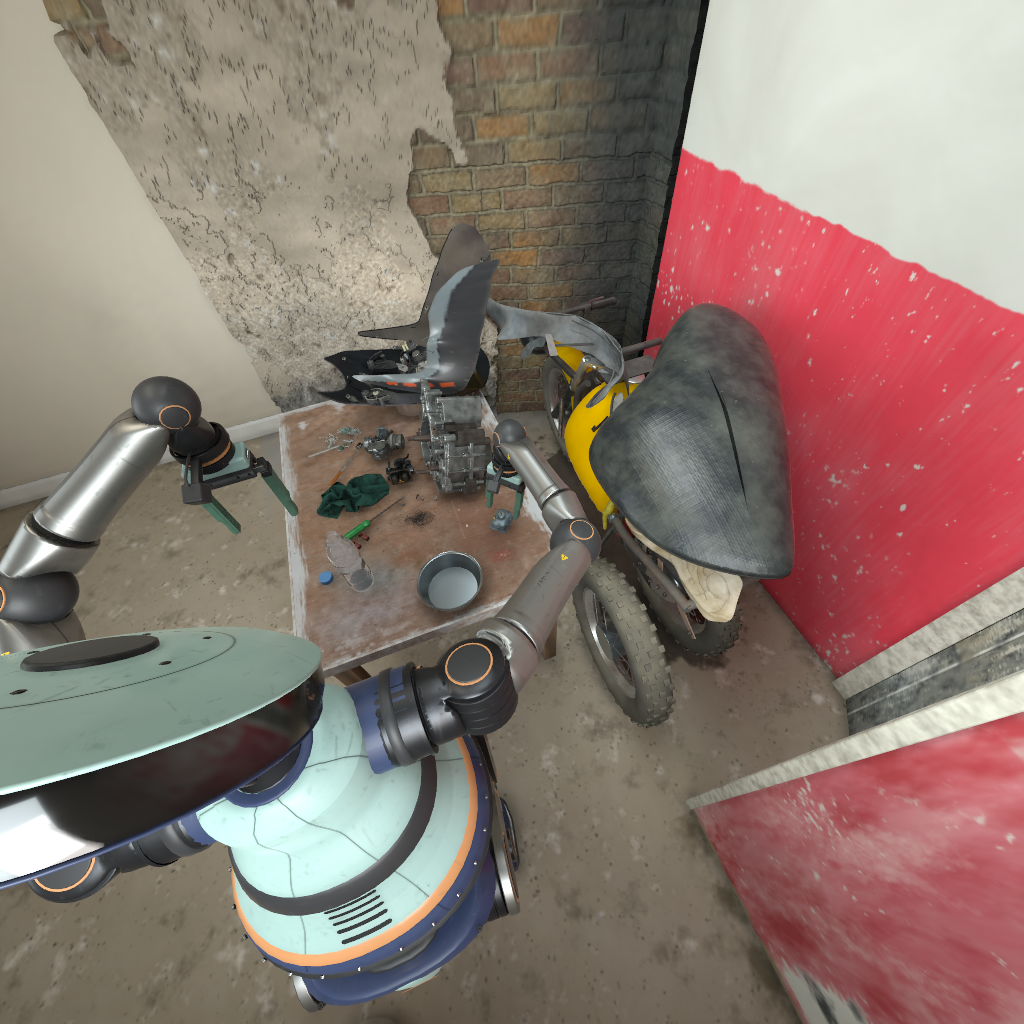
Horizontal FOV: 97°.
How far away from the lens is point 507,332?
1.595m

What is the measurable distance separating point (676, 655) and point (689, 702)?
6.19 inches

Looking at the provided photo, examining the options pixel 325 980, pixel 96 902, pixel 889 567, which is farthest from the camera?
pixel 96 902

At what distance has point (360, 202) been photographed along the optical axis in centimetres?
161.8

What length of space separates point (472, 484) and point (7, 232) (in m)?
1.863

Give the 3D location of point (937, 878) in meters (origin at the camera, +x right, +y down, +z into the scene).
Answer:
(0.512, 0.441, 0.545)

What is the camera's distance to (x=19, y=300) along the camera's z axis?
1688mm

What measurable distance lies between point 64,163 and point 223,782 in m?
2.202

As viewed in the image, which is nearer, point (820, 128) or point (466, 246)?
point (820, 128)

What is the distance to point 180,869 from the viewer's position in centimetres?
131.7

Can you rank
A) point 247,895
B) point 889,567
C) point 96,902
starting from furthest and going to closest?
point 96,902 > point 889,567 > point 247,895

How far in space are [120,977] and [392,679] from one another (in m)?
1.479

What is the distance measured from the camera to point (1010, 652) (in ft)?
3.033

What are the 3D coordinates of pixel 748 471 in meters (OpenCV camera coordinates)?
(0.500, -0.086, 0.957)

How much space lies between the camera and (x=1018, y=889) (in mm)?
452

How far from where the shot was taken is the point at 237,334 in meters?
2.019

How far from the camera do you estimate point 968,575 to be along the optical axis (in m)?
1.018

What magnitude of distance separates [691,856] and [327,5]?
255.3 cm

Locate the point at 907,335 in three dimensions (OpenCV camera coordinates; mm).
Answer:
(857, -382, 981)

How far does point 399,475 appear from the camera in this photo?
1310 millimetres

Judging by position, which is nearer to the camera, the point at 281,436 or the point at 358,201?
the point at 281,436

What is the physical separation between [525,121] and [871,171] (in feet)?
3.355

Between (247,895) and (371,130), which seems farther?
(371,130)
